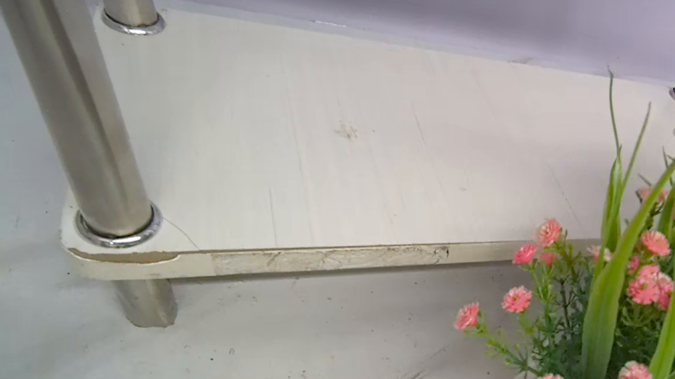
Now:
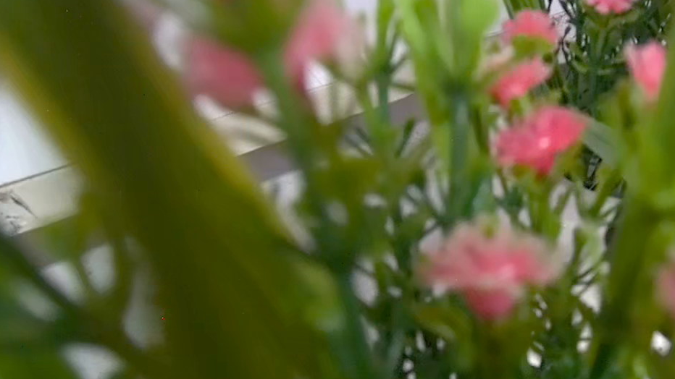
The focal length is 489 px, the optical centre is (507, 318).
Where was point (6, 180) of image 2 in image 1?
[450, 243]
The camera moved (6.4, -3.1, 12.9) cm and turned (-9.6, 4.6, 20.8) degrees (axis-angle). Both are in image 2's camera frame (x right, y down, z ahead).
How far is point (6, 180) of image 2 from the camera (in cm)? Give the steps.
In image 1: (450, 243)
Lens distortion: small, but non-square pixels can throw off triangulation
Depth by eye ≈ 13.4 cm
